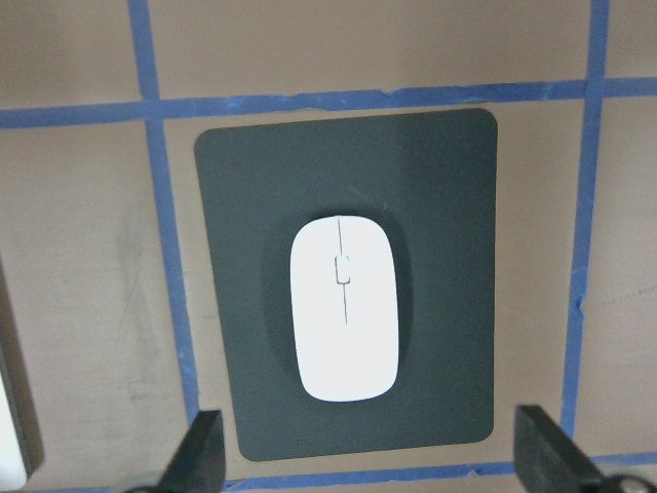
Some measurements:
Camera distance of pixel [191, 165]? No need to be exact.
26 cm
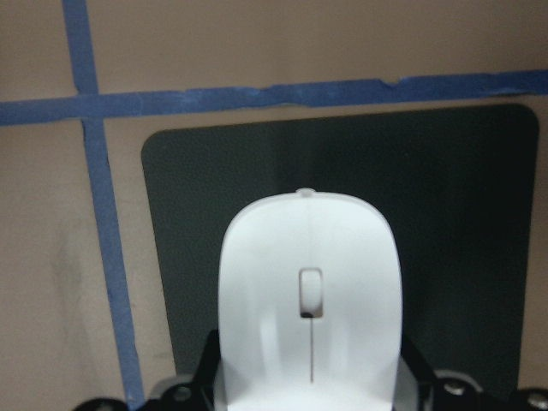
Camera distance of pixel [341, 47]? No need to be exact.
16 cm
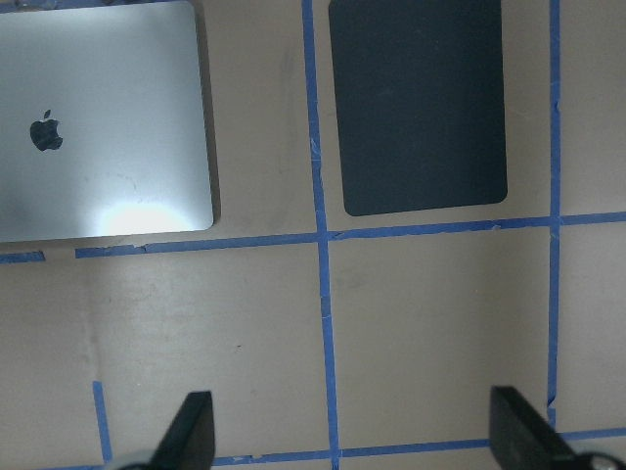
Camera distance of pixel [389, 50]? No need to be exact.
43 cm
